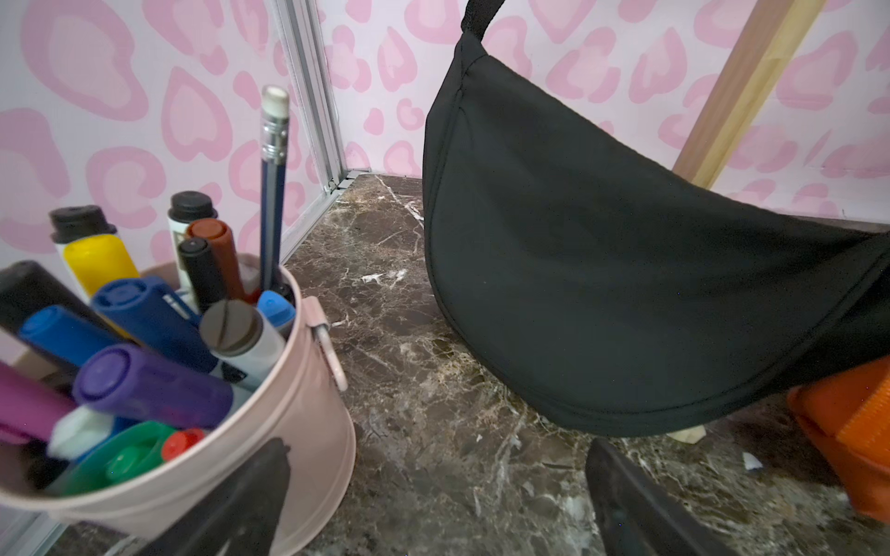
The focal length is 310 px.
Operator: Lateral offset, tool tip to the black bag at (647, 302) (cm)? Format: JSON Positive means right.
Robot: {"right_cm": 12.1}
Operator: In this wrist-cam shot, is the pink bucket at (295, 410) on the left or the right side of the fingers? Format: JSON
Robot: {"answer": "left"}
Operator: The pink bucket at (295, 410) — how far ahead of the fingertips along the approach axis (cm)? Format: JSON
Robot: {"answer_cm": 1.9}
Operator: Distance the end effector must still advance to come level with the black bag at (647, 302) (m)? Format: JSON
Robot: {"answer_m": 0.089}
